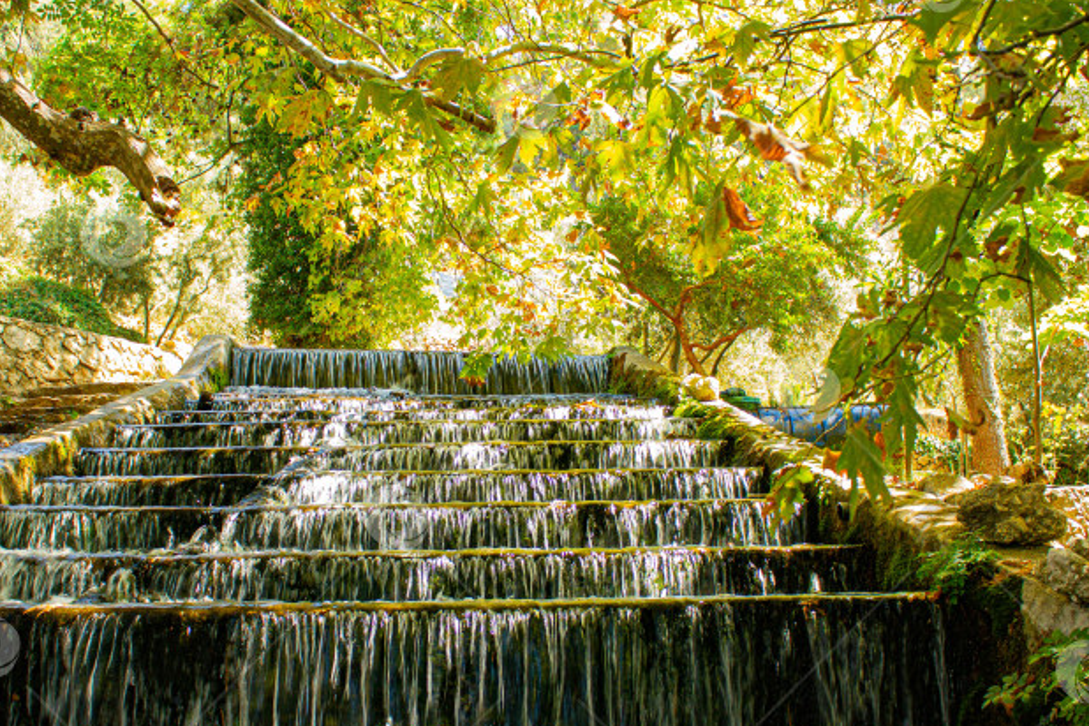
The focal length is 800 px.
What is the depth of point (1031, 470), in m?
6.150
